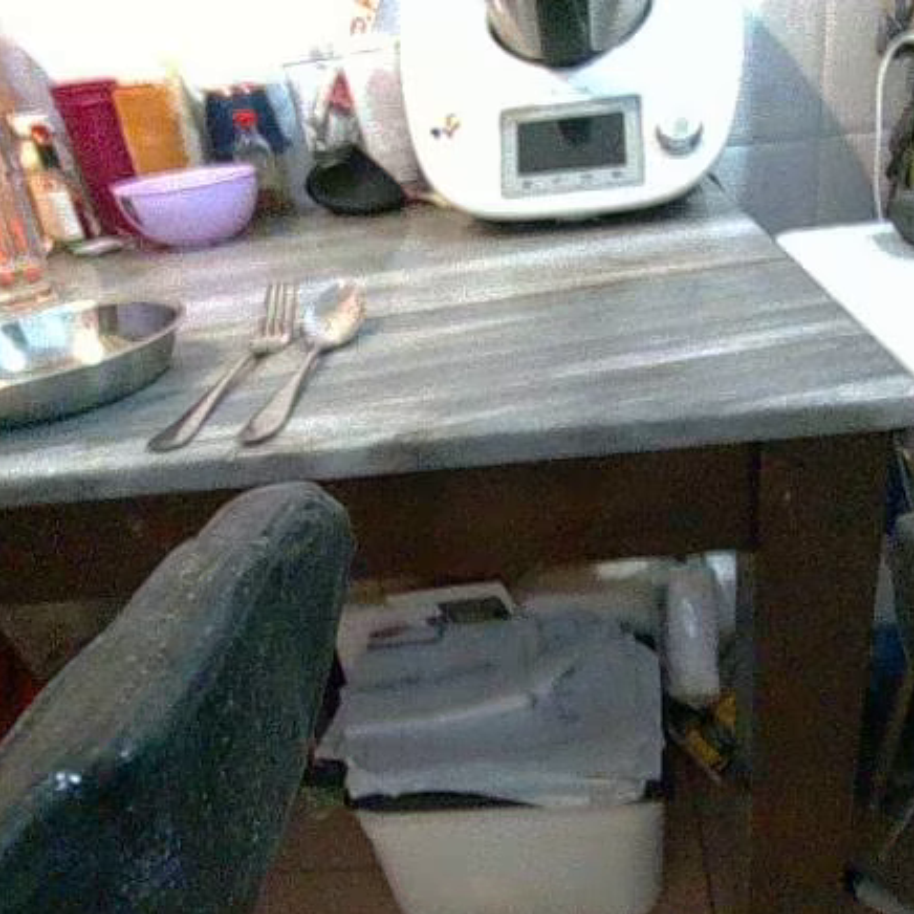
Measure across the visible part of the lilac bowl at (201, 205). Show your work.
Physical span ≈ 12.3 cm
Edges: (126, 217), (254, 198)
Apparent span = √((254 − 126)² + (217 − 198)²) = 129 px
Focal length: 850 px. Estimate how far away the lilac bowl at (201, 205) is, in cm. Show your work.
Depth = focal length × physical span ÷ apparent span = 850 × 12.3 ÷ 129 = 81.0 cm
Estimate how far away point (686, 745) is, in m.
1.013
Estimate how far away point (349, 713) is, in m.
0.882
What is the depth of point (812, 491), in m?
0.396
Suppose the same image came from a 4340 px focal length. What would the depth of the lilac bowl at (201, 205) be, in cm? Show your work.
Depth = focal length × physical span ÷ apparent span = 4340 × 12.3 ÷ 129 = 413.8 cm
